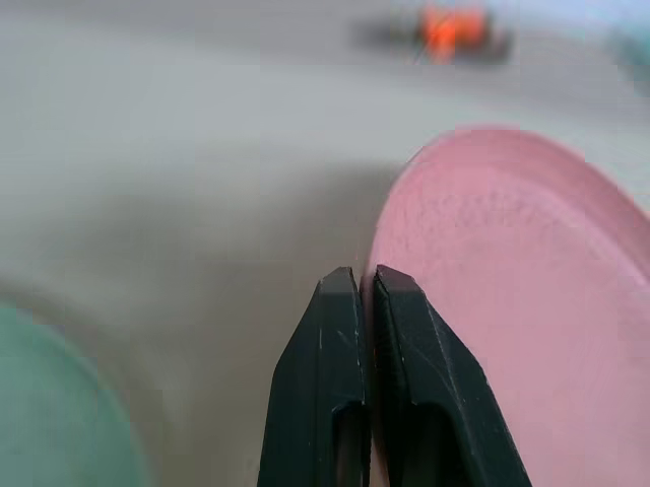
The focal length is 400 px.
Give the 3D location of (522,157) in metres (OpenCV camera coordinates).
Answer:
(0.086, -0.039, 0.174)

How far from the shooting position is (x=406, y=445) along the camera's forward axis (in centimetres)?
6.2

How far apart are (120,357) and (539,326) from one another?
0.501 ft

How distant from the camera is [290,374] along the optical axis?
64 millimetres

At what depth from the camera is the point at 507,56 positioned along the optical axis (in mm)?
371

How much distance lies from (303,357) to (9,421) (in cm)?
11.3

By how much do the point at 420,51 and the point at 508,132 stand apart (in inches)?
8.53

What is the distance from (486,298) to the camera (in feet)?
0.472

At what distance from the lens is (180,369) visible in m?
0.138

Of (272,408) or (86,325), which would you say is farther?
(86,325)

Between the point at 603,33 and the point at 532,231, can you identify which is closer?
the point at 532,231

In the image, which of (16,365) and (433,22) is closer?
(16,365)

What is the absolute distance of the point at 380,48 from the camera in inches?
13.06

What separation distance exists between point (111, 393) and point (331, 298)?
3.78 inches

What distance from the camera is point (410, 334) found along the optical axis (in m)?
0.069

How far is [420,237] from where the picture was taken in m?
0.140

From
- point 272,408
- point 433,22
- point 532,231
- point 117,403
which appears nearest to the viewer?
point 272,408

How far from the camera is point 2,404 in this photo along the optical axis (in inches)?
4.81

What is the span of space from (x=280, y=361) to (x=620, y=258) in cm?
19.3

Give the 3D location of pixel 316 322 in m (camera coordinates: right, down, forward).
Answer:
(-0.002, 0.014, 0.072)

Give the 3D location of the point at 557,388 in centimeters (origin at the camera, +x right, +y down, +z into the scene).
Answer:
(8.2, 5.0, 14.0)

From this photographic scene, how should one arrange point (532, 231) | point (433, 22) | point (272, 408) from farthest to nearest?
point (433, 22)
point (532, 231)
point (272, 408)

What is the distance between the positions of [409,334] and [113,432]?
0.348ft
